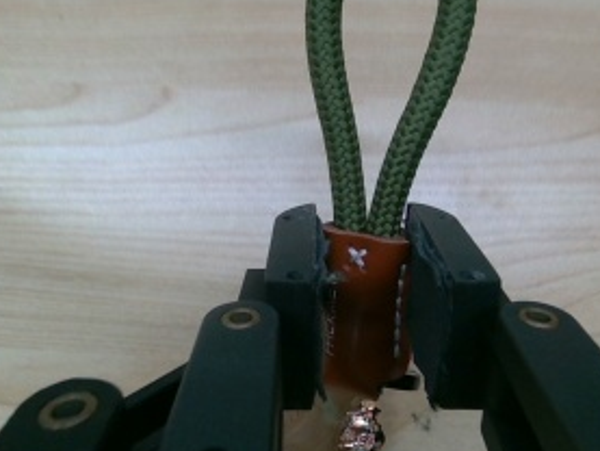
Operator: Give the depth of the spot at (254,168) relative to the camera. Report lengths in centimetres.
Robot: 17.1 centimetres
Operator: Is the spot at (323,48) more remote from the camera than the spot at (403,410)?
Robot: No
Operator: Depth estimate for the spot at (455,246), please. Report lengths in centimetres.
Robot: 8.3 centimetres
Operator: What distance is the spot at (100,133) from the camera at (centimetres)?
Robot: 17.6 centimetres
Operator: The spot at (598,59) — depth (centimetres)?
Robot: 17.0 centimetres
